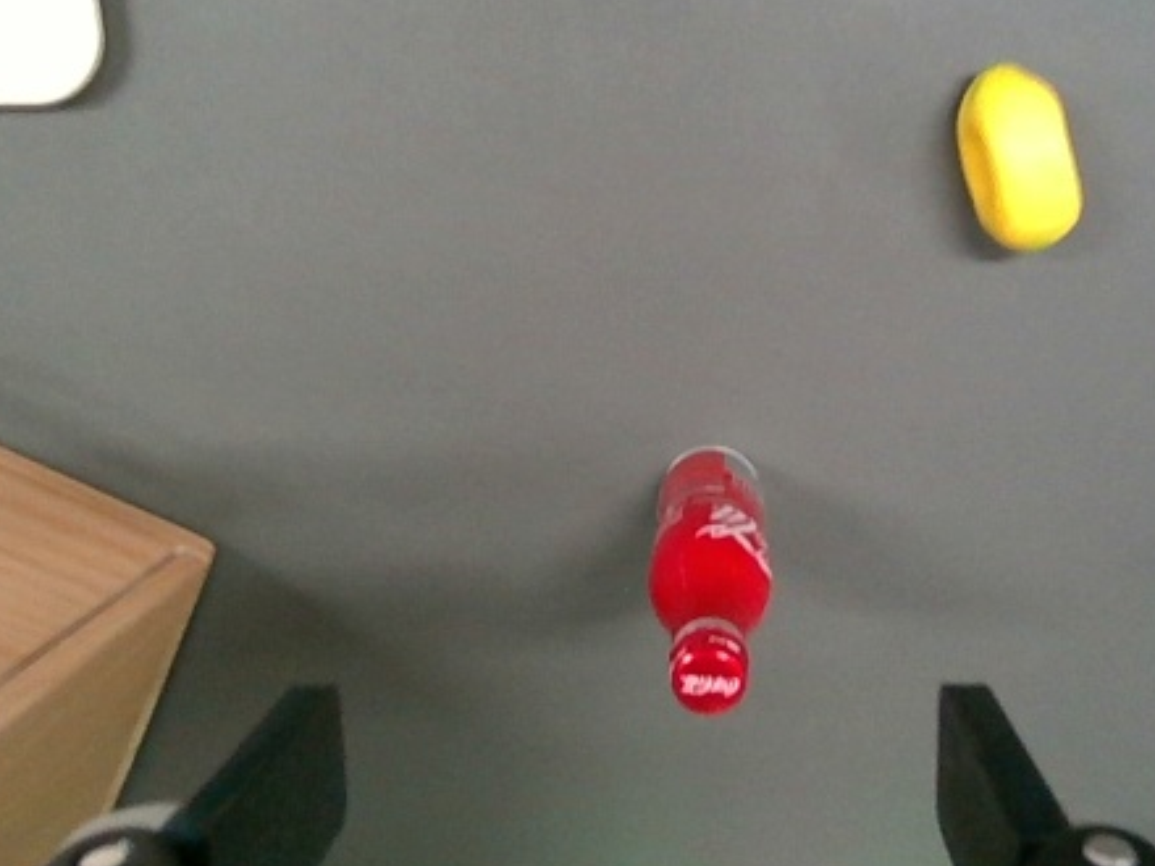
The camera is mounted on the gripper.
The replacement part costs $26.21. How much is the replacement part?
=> $26.21
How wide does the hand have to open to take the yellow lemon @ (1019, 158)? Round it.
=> I'd put it at 2in.
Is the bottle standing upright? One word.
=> Yes
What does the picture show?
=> A gripper's view of a grey surface with a red Coca-Cola bottle, a yellow rounded object, the corner of a wooden box and part of a white object.
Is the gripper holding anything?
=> No, it's empty.
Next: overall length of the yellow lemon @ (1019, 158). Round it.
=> 3in end to end.
